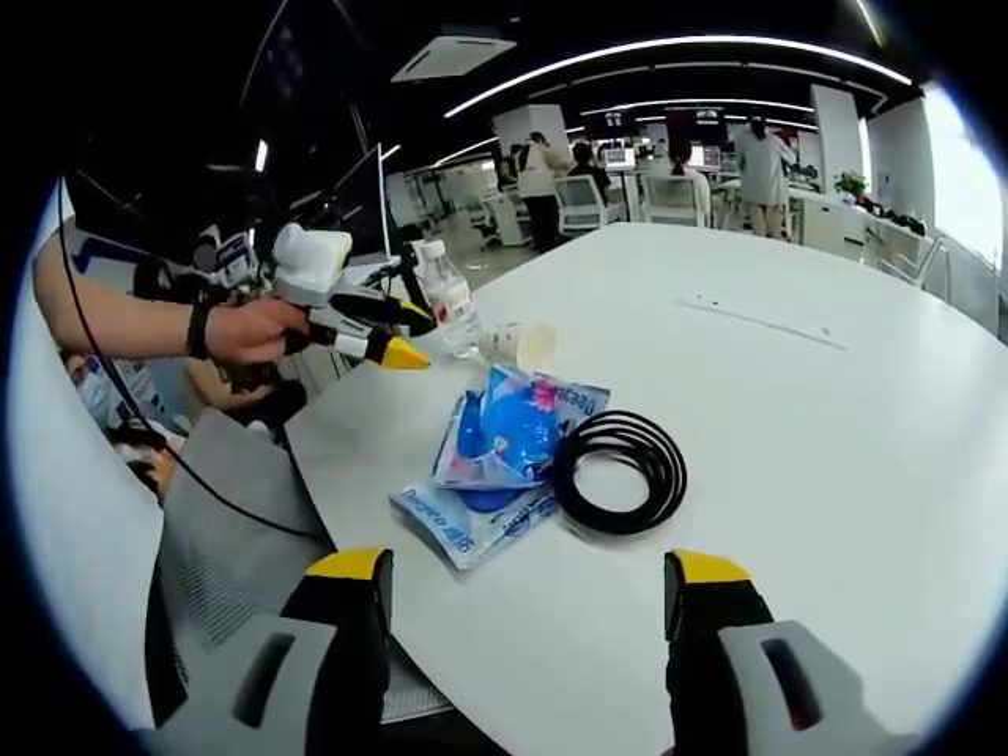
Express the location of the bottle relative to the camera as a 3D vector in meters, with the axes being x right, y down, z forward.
(-0.100, -0.146, 0.426)

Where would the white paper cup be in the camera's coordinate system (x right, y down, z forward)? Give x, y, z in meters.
(0.004, -0.058, 0.388)

